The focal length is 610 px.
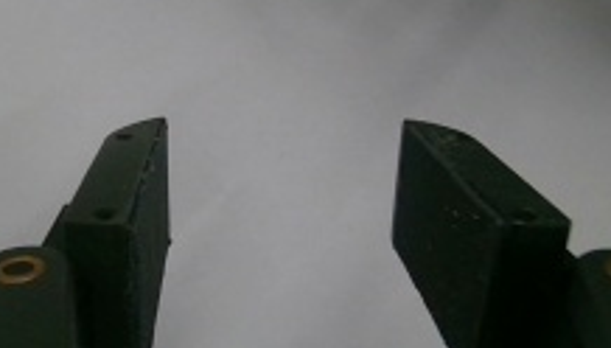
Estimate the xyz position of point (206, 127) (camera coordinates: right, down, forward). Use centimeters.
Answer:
(-2.9, -1.3, 17.2)

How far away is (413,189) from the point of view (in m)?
0.10

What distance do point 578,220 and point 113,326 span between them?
181 millimetres

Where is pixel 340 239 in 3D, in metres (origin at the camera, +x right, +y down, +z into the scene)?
(0.009, 0.019, 0.176)

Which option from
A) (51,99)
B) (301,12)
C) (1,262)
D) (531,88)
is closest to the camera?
(1,262)

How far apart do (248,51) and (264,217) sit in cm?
5.4

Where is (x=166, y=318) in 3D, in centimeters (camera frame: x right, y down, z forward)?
(-3.4, 3.5, 14.7)

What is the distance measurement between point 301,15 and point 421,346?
0.359ft

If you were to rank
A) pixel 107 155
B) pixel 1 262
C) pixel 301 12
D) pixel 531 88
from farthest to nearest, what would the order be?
1. pixel 531 88
2. pixel 301 12
3. pixel 107 155
4. pixel 1 262

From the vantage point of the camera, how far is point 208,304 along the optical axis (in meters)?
0.15

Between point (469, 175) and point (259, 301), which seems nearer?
point (469, 175)

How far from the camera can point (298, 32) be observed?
0.655 ft

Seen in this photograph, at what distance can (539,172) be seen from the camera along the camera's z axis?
8.57 inches

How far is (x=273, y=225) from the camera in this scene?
16.9 centimetres

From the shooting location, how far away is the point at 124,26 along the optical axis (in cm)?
17.4

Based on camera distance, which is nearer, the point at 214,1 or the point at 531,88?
the point at 214,1

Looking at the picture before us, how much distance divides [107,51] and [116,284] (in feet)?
0.36

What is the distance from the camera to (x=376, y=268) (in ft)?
0.58

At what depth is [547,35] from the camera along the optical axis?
25.0 centimetres

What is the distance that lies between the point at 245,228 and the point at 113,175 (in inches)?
3.26

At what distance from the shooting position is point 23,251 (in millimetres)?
72

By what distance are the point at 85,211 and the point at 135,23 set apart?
11.5 centimetres
